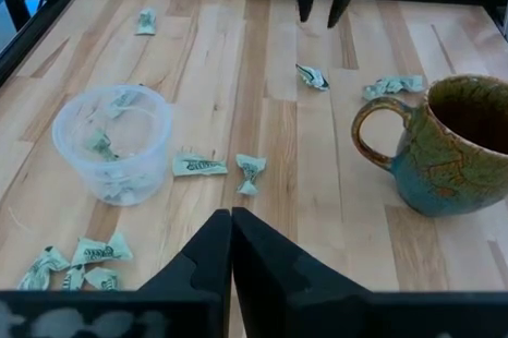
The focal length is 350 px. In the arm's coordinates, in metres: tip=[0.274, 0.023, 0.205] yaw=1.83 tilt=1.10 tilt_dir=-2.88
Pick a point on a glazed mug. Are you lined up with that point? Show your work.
Glazed mug: at (472, 153)
Spot straight below the gripper: below the picture
Error right in the picture ~ 0.191 m
Error up in the picture ~ 0.123 m
Picture right, in the arm's axes = (cos(yaw), sin(yaw)) = (cos(1.83), sin(1.83)) = (-0.256, 0.967)
Picture up, in the arm's axes = (-sin(yaw), cos(yaw)) = (-0.967, -0.256)
Move = error right * picture right + error up * picture up = 0.191 * (-0.256, 0.967) + 0.123 * (-0.967, -0.256) = (-0.168, 0.153) m
New position = tip + move = (0.274, 0.023) + (-0.168, 0.153) = (0.106, 0.176) m
Distance to move = sqrt((-0.168)**2 + 0.153**2) = 0.227 m
Lined up (within 0.02 m)? 0.227 >= 0.02, so no
